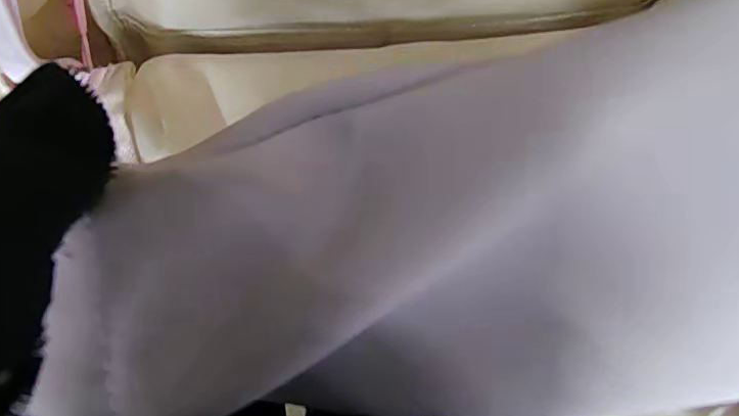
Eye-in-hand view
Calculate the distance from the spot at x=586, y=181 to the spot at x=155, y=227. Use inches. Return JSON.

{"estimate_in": 3.0}

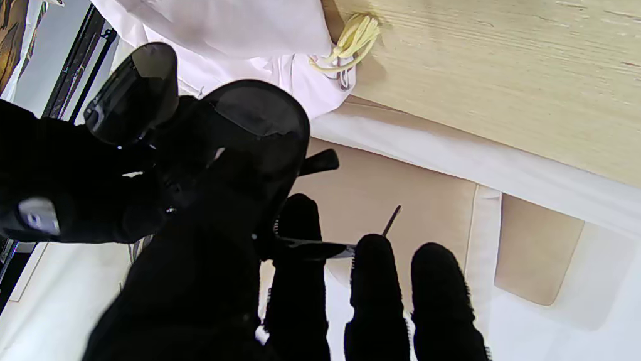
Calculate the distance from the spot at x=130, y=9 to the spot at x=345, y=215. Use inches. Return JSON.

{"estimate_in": 15.5}

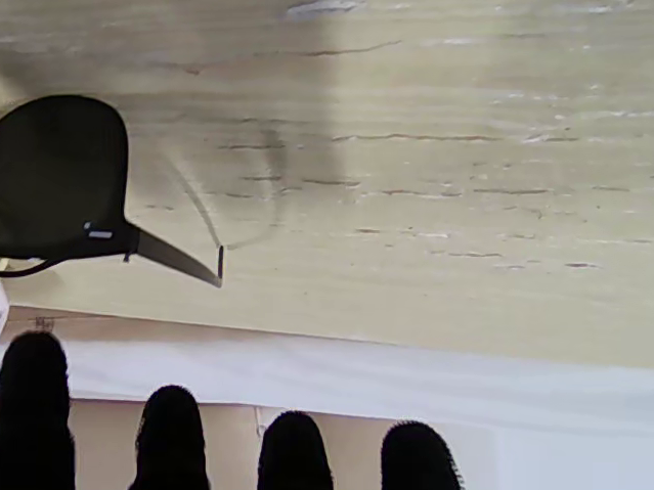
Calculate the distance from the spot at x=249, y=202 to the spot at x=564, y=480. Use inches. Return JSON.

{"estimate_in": 13.2}

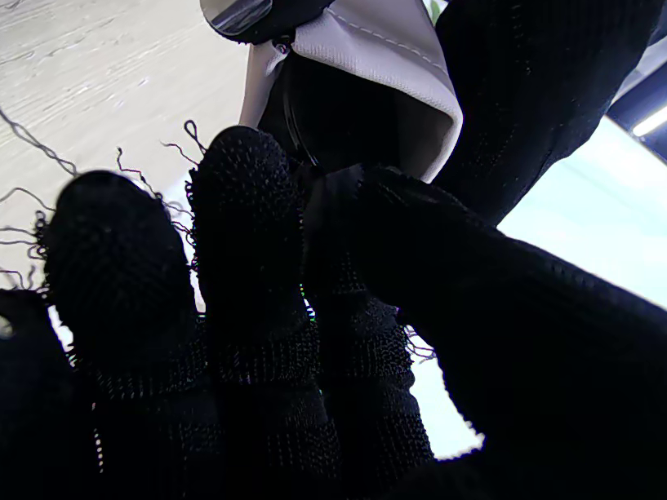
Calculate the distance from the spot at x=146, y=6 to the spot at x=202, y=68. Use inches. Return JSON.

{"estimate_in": 5.0}

